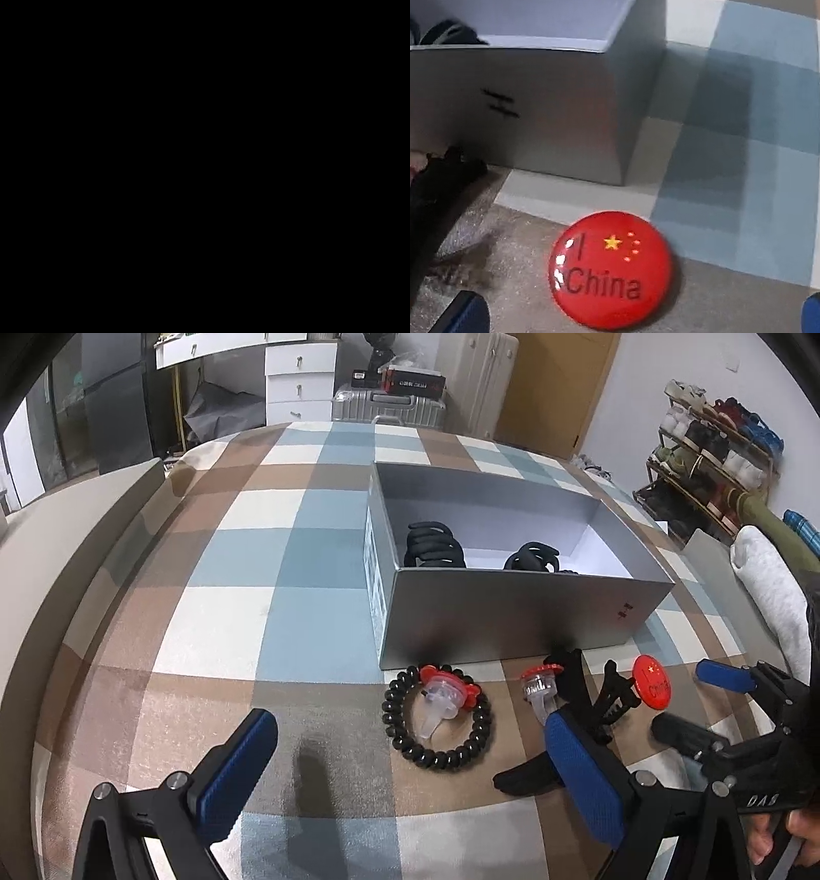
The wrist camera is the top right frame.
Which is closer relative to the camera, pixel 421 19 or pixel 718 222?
pixel 718 222

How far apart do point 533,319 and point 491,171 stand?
2.82 inches

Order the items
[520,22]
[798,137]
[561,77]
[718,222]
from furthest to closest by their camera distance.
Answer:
[520,22] > [798,137] > [718,222] > [561,77]

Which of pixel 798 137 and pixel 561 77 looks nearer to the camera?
pixel 561 77

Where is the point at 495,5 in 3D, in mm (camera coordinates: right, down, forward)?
(-74, -97, 216)

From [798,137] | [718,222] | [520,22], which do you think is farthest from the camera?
[520,22]

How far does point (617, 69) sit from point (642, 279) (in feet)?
0.224

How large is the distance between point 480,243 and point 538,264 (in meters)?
0.028

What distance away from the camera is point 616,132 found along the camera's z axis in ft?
0.445

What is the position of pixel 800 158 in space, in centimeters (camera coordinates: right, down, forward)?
(8.1, -0.4, 15.8)

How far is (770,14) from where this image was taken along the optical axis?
233mm

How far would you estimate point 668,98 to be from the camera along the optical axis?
0.615ft

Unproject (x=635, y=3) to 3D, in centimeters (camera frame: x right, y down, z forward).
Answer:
(0.6, -5.7, 12.8)

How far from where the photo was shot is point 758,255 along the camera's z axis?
0.438 ft

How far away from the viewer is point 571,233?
0.455 ft

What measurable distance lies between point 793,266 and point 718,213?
0.036m

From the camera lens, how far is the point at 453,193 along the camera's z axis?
0.159 metres

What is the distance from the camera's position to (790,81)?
0.190m

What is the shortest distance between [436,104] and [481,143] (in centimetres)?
2.6

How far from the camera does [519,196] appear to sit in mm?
160

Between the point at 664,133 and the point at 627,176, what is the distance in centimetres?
2.8

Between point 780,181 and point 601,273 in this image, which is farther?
point 780,181

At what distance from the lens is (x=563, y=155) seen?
0.150 m
